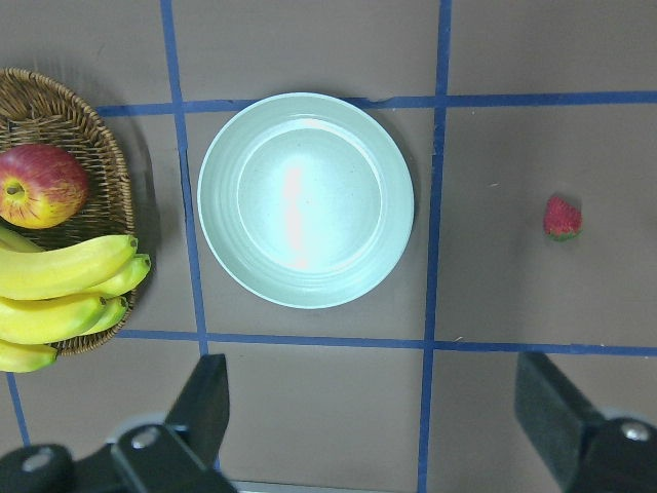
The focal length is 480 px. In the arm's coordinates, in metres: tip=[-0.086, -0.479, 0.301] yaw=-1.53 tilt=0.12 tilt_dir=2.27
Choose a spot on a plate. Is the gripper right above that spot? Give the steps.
Plate: at (304, 197)
Going straight down, the gripper lands at: (386, 199)
Gap right in the image ≈ -0.076 m
Gap up in the image ≈ 0.000 m
Image right, in the arm's axes = (cos(yaw), sin(yaw)) = (cos(-1.53), sin(-1.53)) = (0.041, -0.999)
Image up, in the arm's axes = (-sin(yaw), cos(yaw)) = (0.999, 0.041)
Move = gap right · image right + gap up · image up = -0.076 · (0.041, -0.999) + 0.000 · (0.999, 0.041) = (-0.003, 0.076) m
New position = tip + move = (-0.086, -0.479) + (-0.003, 0.076) = (-0.089, -0.403) m
Distance to move = √((-0.003)² + 0.076²) = 0.076 m
Lined up (within 0.02 m)? 0.076 ≥ 0.02, so no
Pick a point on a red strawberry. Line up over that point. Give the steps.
Red strawberry: at (562, 220)
Going straight down, the gripper lands at: (386, 199)
Gap right in the image ≈ 0.151 m
Gap up in the image ≈ -0.015 m
Image right, in the arm's axes = (cos(yaw), sin(yaw)) = (cos(-1.53), sin(-1.53)) = (0.041, -0.999)
Image up, in the arm's axes = (-sin(yaw), cos(yaw)) = (0.999, 0.041)
Move = gap right · image right + gap up · image up = 0.151 · (0.041, -0.999) + (-0.015) · (0.999, 0.041) = (-0.009, -0.151) m
New position = tip + move = (-0.086, -0.479) + (-0.009, -0.151) = (-0.095, -0.630) m
Distance to move = √((-0.009)² + (-0.151)²) = 0.151 m
Already lined up (within 0.02 m)? 0.151 ≥ 0.02, so no
